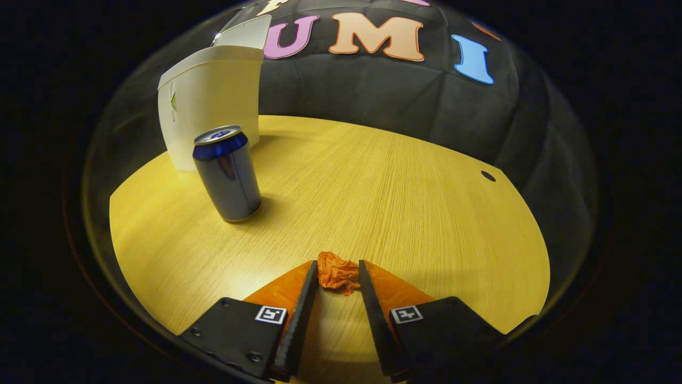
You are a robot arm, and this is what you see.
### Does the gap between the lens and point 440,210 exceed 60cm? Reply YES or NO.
NO

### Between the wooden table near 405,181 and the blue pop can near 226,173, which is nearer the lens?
The nearer one is the blue pop can.

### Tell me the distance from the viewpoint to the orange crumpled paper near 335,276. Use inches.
Maybe 5.3in.

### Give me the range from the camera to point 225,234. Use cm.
Looks like 18.2cm.

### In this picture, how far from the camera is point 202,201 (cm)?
It's about 22.0cm away.

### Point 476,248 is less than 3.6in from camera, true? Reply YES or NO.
NO

